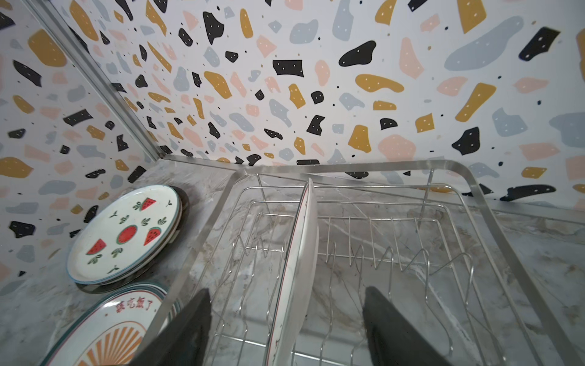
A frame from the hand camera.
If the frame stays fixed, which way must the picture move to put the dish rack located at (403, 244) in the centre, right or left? left
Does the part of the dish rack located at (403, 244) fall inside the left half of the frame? no
